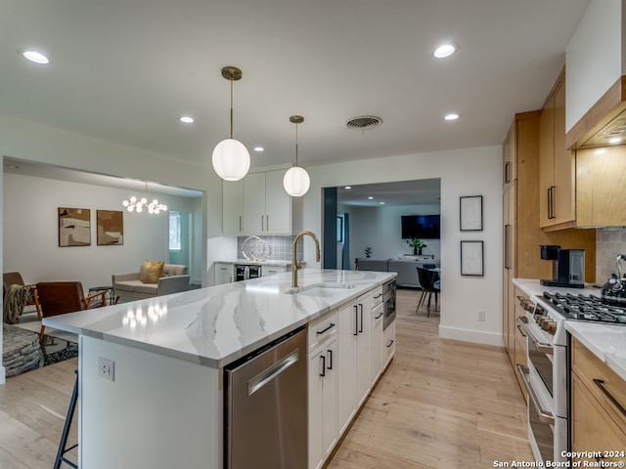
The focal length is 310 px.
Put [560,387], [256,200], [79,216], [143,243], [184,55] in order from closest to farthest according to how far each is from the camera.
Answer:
[560,387] < [184,55] < [256,200] < [79,216] < [143,243]

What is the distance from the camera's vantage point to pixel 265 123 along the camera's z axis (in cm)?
305

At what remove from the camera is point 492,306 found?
3.72m

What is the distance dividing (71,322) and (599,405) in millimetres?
2153

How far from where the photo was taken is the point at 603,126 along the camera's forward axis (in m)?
1.51

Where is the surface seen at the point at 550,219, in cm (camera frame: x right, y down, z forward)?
(186, -12, 240)

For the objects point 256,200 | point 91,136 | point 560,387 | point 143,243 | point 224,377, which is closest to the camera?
point 224,377

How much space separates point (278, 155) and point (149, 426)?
3651 mm

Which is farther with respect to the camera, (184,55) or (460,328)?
(460,328)

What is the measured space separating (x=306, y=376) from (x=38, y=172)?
244 inches

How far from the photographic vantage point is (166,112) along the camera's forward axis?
109 inches

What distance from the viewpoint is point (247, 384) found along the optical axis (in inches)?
43.3

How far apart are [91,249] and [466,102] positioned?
23.7ft

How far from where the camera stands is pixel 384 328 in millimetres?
2871

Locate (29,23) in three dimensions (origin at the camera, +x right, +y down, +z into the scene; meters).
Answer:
(-1.50, -1.11, 1.62)

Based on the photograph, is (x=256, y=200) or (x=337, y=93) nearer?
(x=337, y=93)

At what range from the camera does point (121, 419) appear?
1.24 meters

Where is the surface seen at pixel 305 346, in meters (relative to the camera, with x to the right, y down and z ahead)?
(-0.04, 0.55, 1.49)

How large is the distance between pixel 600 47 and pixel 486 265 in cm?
278

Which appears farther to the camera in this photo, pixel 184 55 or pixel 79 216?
pixel 79 216

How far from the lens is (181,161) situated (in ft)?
14.7

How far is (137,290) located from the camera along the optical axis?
19.1 ft

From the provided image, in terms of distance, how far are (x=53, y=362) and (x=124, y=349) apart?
9.78 ft
